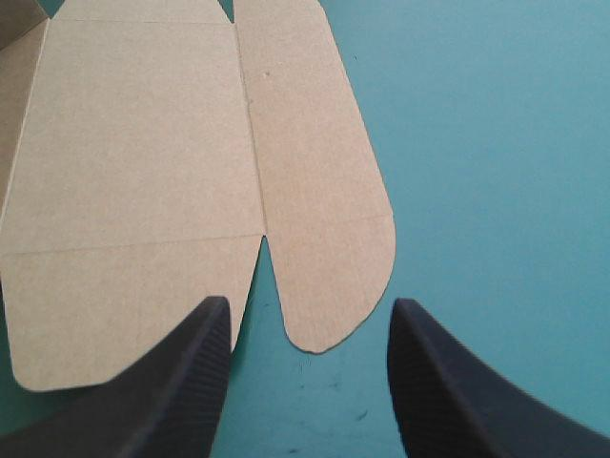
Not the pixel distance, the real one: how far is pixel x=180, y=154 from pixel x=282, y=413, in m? 0.221 metres.
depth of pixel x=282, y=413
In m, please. 0.286 metres.
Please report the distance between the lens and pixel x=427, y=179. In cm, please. 37.8 centimetres.
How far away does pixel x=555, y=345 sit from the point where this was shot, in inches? 11.8 inches.
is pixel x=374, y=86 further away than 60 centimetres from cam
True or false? False.
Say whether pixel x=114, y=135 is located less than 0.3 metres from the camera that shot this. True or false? False.
